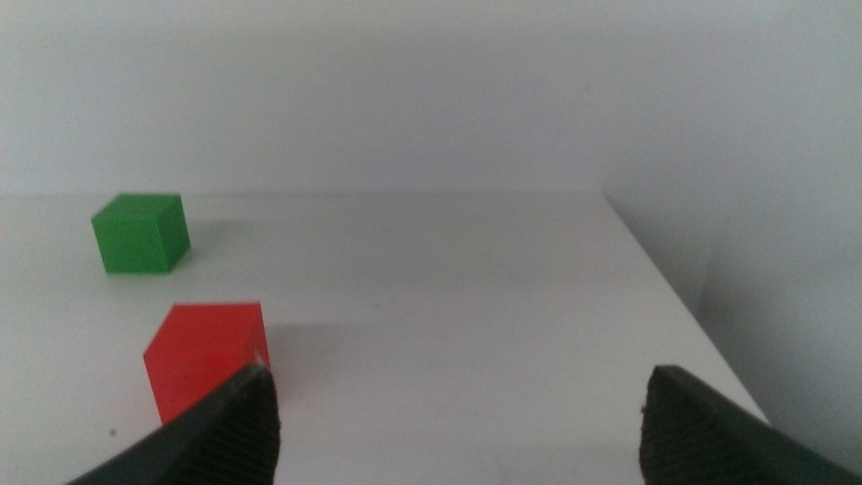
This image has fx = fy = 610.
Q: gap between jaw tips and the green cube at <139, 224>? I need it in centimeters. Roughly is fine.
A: approximately 43 centimeters
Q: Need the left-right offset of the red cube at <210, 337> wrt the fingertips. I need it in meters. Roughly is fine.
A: left 0.13 meters
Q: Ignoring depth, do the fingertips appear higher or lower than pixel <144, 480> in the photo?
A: higher
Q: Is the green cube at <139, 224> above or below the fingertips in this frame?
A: above
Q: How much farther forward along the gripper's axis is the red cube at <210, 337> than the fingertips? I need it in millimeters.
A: approximately 196 millimeters
